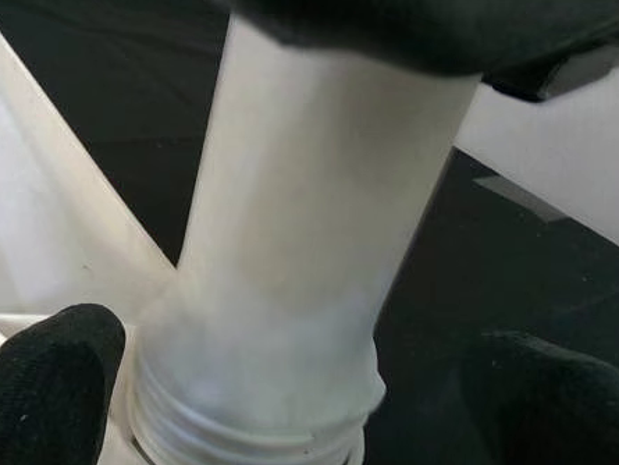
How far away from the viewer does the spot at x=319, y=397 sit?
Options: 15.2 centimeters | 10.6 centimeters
10.6 centimeters
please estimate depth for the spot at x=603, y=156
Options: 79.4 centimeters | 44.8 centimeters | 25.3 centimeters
44.8 centimeters
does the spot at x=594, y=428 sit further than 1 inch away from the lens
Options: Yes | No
Yes
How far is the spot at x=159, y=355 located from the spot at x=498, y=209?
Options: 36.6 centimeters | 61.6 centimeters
36.6 centimeters
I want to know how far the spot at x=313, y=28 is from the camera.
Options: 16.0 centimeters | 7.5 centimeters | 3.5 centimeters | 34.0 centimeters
7.5 centimeters
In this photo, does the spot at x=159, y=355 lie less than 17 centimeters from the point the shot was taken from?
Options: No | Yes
Yes
